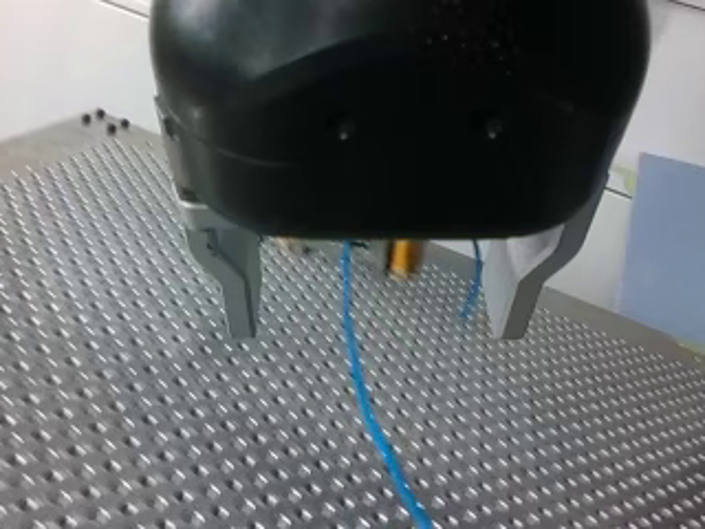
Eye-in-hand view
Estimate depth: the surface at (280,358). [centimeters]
approx. 46.5 centimeters

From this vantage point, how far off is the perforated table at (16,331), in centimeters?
approx. 39.9 centimeters

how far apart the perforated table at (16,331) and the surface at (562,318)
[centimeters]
approx. 50.3 centimeters

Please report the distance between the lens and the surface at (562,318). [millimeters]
approx. 683 millimeters

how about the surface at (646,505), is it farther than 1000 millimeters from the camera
nope

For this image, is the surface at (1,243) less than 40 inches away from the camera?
yep

